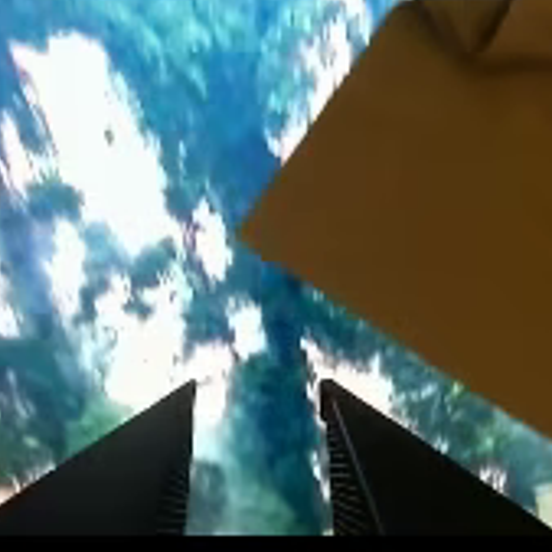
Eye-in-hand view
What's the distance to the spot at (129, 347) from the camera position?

15.5 in

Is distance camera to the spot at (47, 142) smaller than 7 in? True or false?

false

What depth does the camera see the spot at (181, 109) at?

16.1 in

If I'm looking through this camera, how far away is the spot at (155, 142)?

16.0 in

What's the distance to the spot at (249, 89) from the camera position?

16.1 in

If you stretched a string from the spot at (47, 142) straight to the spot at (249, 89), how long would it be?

4.3 in

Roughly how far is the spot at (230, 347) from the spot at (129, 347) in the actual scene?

2.0 in

